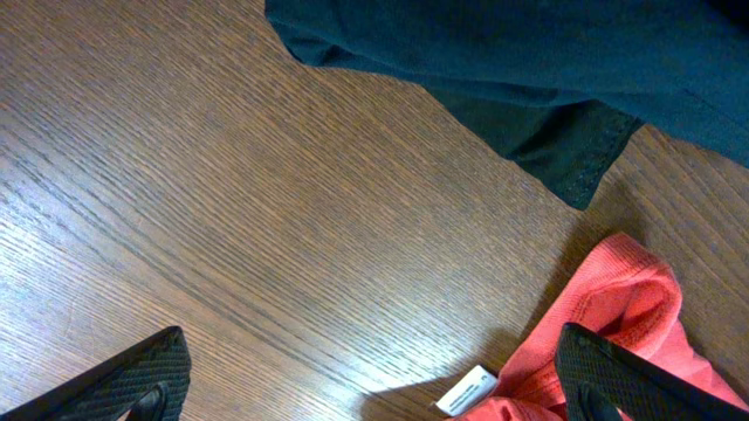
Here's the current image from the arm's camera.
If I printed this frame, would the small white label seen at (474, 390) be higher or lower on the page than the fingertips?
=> lower
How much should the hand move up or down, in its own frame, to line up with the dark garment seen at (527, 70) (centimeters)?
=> 6.1 centimeters up
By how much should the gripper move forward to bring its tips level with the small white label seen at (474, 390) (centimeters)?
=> 7.2 centimeters
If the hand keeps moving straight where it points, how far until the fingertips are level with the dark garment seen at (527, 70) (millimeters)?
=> 39 millimeters
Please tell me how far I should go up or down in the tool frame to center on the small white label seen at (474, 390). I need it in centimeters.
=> 10.7 centimeters down
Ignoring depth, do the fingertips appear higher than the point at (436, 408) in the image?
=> yes
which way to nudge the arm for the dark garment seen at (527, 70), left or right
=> right
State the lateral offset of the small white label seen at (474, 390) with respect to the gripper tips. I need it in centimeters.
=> 5.4 centimeters right
